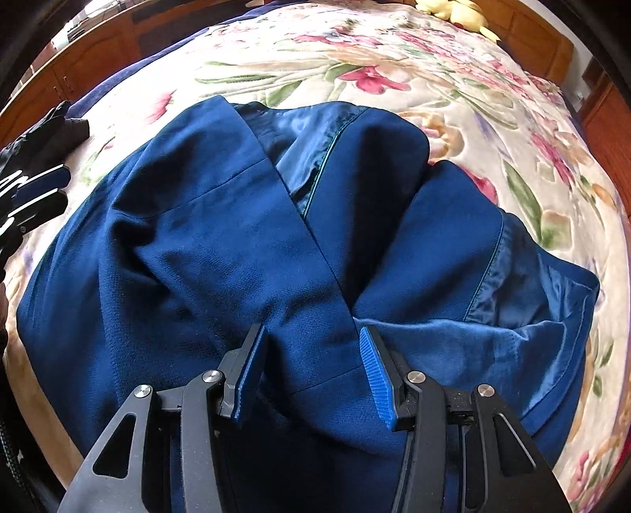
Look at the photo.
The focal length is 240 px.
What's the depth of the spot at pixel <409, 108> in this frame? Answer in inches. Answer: 7.9
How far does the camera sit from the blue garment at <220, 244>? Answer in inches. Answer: 4.4
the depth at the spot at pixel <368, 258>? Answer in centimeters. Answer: 11.8
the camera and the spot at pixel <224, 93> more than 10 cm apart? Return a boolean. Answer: True
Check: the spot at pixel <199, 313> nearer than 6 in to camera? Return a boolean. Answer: True
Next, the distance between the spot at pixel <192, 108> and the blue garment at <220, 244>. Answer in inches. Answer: 4.9
